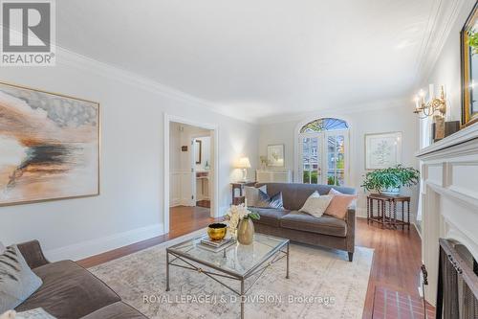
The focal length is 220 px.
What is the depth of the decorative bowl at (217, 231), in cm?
215.0
